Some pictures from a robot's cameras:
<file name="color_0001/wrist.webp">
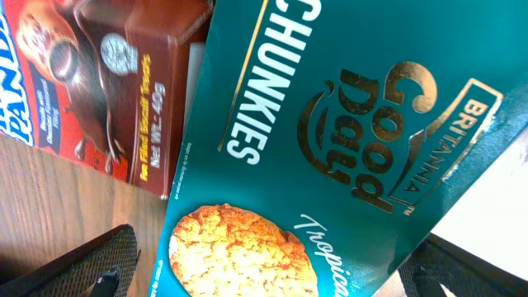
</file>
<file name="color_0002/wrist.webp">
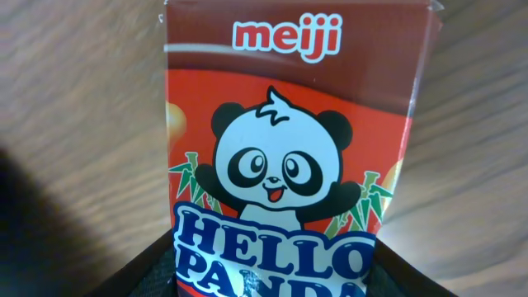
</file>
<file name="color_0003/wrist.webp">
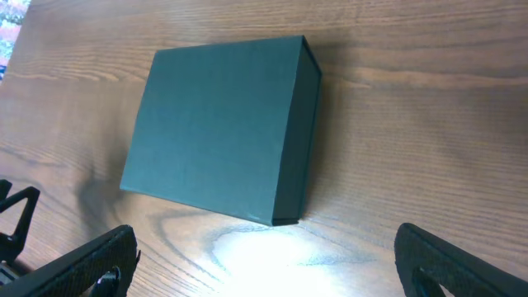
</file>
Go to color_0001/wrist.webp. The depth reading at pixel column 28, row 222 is 8 inches.
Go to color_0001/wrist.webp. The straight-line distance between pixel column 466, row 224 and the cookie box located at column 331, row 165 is 3 inches.
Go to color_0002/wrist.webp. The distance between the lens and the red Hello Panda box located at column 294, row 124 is 2 inches.
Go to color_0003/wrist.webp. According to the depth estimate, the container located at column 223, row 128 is 11 inches from the camera.
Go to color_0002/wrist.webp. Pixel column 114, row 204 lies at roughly 5 inches from the camera.
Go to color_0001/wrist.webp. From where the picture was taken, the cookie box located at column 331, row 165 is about 3 inches away.
